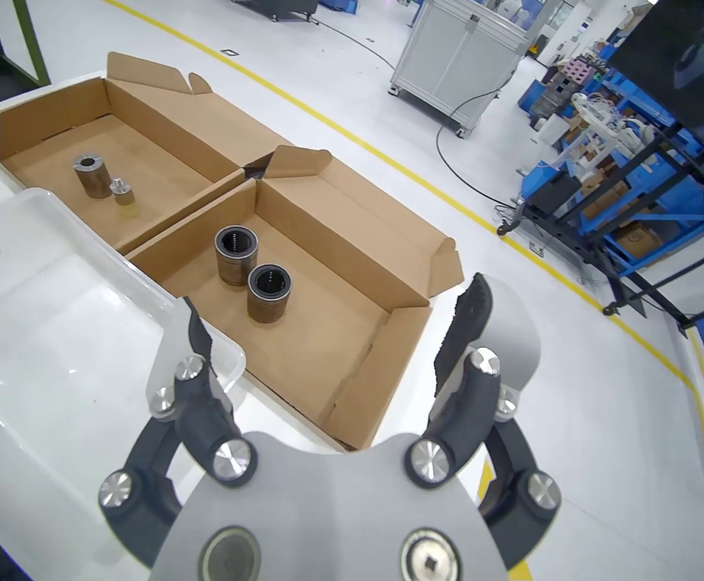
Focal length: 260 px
(1) How long is the short silver metal cylinder at x=91, y=170, as best you can tell?
Solution: 0.062 m
(2) The short metal bushing at x=235, y=242 or the brown cardboard box at x=365, y=265, farther from camera?
Solution: the brown cardboard box
(3) Looking at this picture, how long is the short metal bushing at x=235, y=242?
Solution: 0.083 m
(4) At what distance from the camera does the short silver metal cylinder at x=91, y=170 appear?
Solution: 0.337 m
